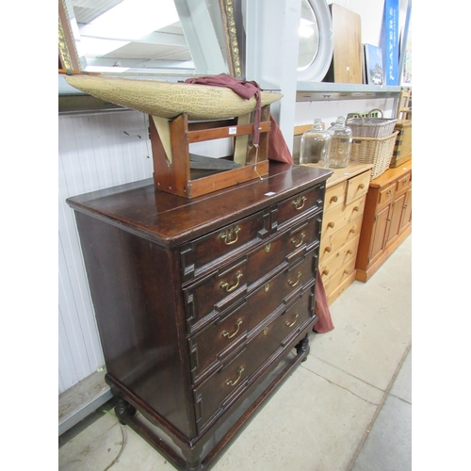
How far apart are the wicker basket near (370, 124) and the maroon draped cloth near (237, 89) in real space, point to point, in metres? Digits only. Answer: 1.51
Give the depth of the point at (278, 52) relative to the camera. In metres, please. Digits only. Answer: 1.92
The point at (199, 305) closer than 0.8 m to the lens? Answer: Nope.
